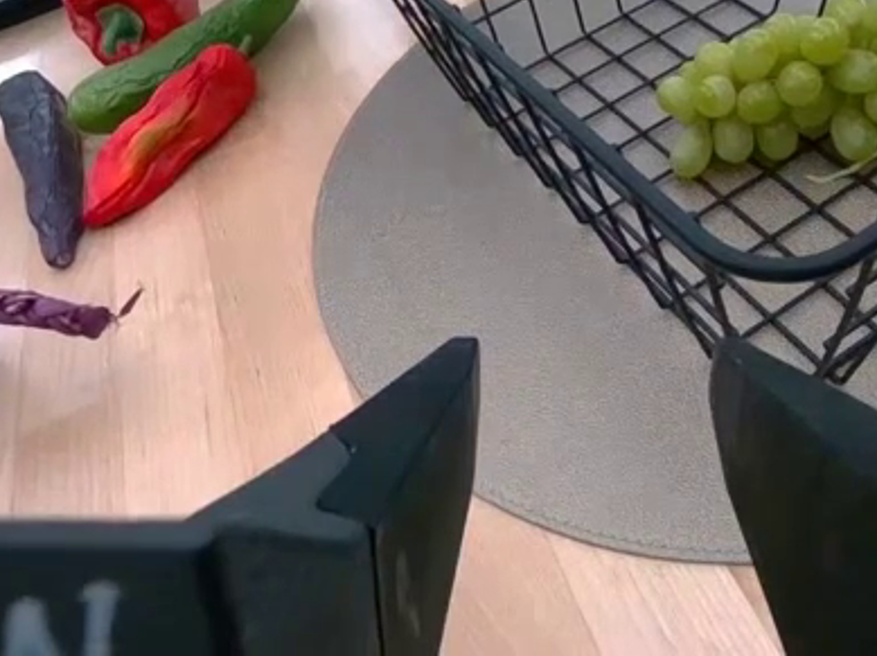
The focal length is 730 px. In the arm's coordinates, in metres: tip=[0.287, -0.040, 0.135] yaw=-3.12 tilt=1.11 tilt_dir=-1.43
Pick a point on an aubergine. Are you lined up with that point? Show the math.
Aubergine: pixel (46, 145)
Where the gripper would land if it went straight down: (683, 622)
Error right in the image ~ -0.312 m
Error up in the image ~ 0.249 m
Image right, in the arm's axes = (cos(yaw), sin(yaw)) = (cos(-3.12), sin(-3.12)) = (-1.000, -0.022)
Image up, in the arm's axes = (-sin(yaw), cos(yaw)) = (0.022, -1.000)
Move = error right * image right + error up * image up = -0.312 * (-1.000, -0.022) + 0.249 * (0.022, -1.000) = (0.317, -0.242) m
Target = tip + move = (0.287, -0.040) + (0.317, -0.242) = (0.604, -0.282) m
Distance to move = sqrt(0.317**2 + (-0.242)**2) = 0.399 m
Lined up (within 0.02 m)? 0.399 >= 0.02, so no
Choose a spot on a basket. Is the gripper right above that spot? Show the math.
Basket: pixel (812, 276)
Where the gripper would land if it went straight down: (683, 622)
Error right in the image ~ 0.034 m
Error up in the image ~ 0.019 m
Image right, in the arm's axes = (cos(yaw), sin(yaw)) = (cos(-3.12), sin(-3.12)) = (-1.000, -0.022)
Image up, in the arm's axes = (-sin(yaw), cos(yaw)) = (0.022, -1.000)
Move = error right * image right + error up * image up = 0.034 * (-1.000, -0.022) + 0.019 * (0.022, -1.000) = (-0.034, -0.020) m
Target = tip + move = (0.287, -0.040) + (-0.034, -0.020) = (0.253, -0.060) m
Distance to move = sqrt((-0.034)**2 + (-0.020)**2) = 0.039 m
Lined up (within 0.02 m)? 0.039 >= 0.02, so no
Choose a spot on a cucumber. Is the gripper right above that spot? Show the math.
Cucumber: pixel (242, 23)
Where the gripper would land if it went straight down: (683, 622)
Error right in the image ~ -0.218 m
Error up in the image ~ 0.337 m
Image right, in the arm's axes = (cos(yaw), sin(yaw)) = (cos(-3.12), sin(-3.12)) = (-1.000, -0.022)
Image up, in the arm's axes = (-sin(yaw), cos(yaw)) = (0.022, -1.000)
Move = error right * image right + error up * image up = -0.218 * (-1.000, -0.022) + 0.337 * (0.022, -1.000) = (0.225, -0.332) m
Target = tip + move = (0.287, -0.040) + (0.225, -0.332) = (0.512, -0.372) m
Distance to move = sqrt(0.225**2 + (-0.332)**2) = 0.401 m
Lined up (within 0.02 m)? 0.401 >= 0.02, so no
